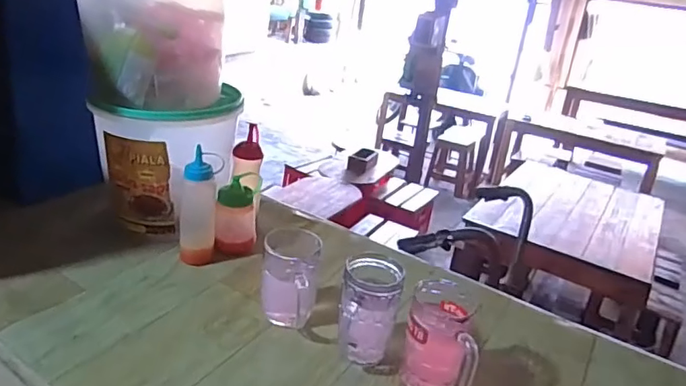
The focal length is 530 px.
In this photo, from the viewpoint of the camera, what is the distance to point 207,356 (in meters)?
0.679

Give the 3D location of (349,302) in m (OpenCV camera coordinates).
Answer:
(0.006, 0.131, 0.662)

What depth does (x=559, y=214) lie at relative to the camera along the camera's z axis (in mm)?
2701

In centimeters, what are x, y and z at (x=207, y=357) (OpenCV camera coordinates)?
(-17.2, 20.5, 67.8)

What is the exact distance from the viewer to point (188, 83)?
2.745ft

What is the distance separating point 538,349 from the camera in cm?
79.1

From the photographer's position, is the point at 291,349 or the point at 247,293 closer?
the point at 291,349

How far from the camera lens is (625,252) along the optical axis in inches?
94.07

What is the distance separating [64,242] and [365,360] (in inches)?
23.24

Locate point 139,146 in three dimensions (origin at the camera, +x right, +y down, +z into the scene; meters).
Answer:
(-0.329, -0.075, 0.832)

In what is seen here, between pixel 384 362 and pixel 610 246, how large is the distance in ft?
6.636

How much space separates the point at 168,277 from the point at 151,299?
61 millimetres

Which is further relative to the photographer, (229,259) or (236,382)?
(229,259)

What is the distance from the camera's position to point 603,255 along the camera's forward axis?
2.280 meters

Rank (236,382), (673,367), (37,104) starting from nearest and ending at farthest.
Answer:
(236,382) → (673,367) → (37,104)

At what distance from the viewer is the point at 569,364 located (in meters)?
0.776

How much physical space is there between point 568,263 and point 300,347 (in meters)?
1.933

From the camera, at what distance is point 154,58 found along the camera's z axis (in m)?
0.781

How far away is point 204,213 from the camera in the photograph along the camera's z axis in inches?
33.35

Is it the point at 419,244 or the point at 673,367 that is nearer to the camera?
the point at 673,367

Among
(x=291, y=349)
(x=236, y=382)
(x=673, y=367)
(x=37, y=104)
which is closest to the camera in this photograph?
(x=236, y=382)

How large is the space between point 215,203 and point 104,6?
36.0cm

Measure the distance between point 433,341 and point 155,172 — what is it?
494 millimetres
